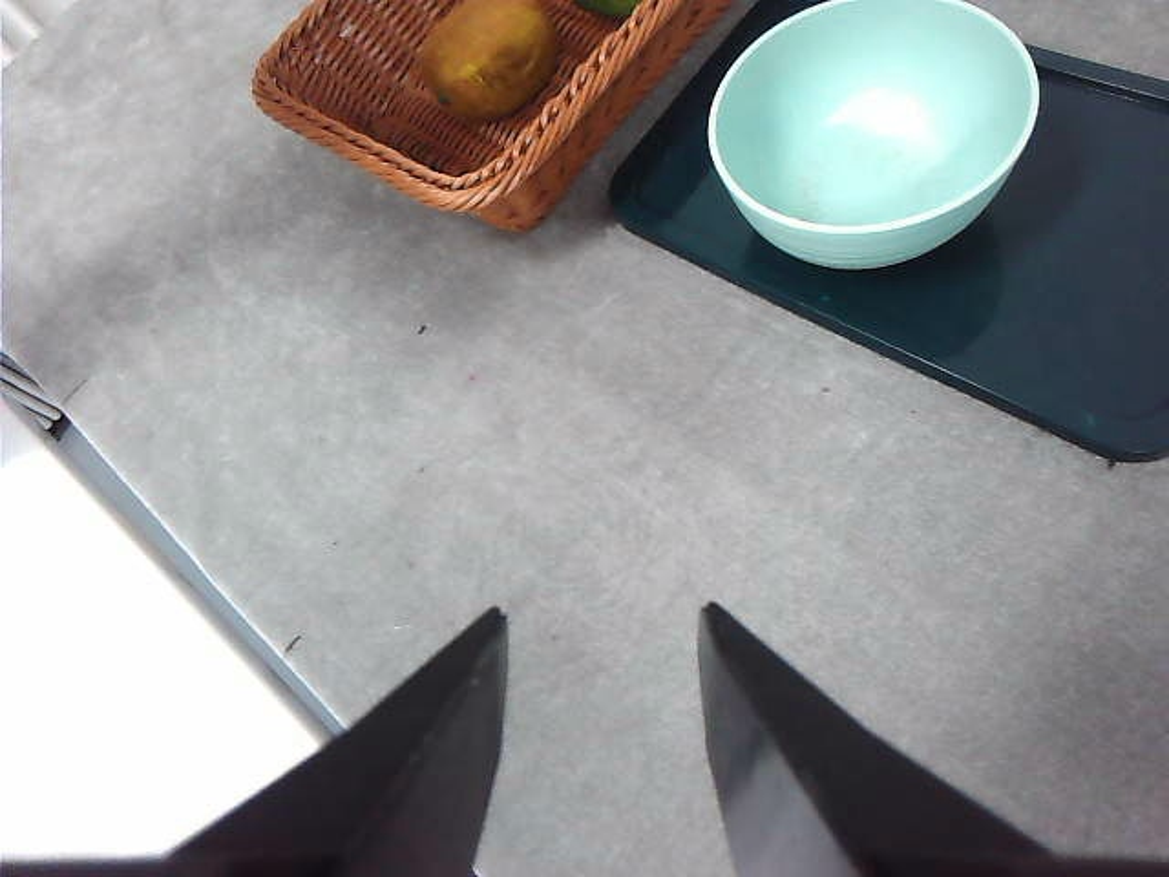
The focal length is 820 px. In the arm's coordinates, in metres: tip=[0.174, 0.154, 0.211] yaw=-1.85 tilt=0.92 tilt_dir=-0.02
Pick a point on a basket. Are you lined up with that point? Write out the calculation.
Basket: pixel (532, 158)
Going straight down, the gripper lands at: (774, 785)
Offset right in the image ≈ -0.070 m
Offset up in the image ≈ 0.241 m
Image right, in the arm's axes = (cos(yaw), sin(yaw)) = (cos(-1.85), sin(-1.85)) = (-0.276, -0.961)
Image up, in the arm's axes = (-sin(yaw), cos(yaw)) = (0.961, -0.276)
Move = offset right × image right + offset up × image up = -0.070 × (-0.276, -0.961) + 0.241 × (0.961, -0.276) = (0.251, 0.001) m
Goal = tip + move = (0.174, 0.154) + (0.251, 0.001) = (0.425, 0.155) m
Distance to move = √(0.251² + 0.001²) = 0.251 m
Lined up (within 0.02 m)? 0.251 ≥ 0.02, so no
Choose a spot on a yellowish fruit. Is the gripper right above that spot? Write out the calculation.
Yellowish fruit: pixel (488, 52)
Going straight down, the gripper lands at: (774, 785)
Offset right in the image ≈ -0.099 m
Offset up in the image ≈ 0.326 m
Image right, in the arm's axes = (cos(yaw), sin(yaw)) = (cos(-1.85), sin(-1.85)) = (-0.276, -0.961)
Image up, in the arm's axes = (-sin(yaw), cos(yaw)) = (0.961, -0.276)
Move = offset right × image right + offset up × image up = -0.099 × (-0.276, -0.961) + 0.326 × (0.961, -0.276) = (0.341, 0.005) m
Goal = tip + move = (0.174, 0.154) + (0.341, 0.005) = (0.515, 0.159) m
Distance to move = √(0.341² + 0.005²) = 0.341 m
Lined up (within 0.02 m)? 0.341 ≥ 0.02, so no
